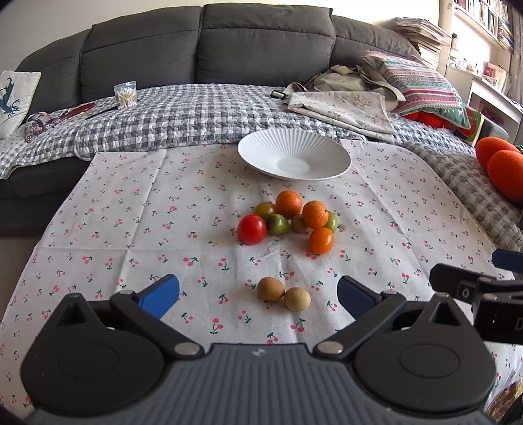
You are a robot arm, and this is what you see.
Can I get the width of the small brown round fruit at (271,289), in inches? 1.1
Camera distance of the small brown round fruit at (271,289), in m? 0.243
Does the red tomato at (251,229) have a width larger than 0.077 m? no
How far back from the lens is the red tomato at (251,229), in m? 0.299
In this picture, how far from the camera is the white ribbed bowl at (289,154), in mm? 498
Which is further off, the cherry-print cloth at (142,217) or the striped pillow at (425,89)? striped pillow
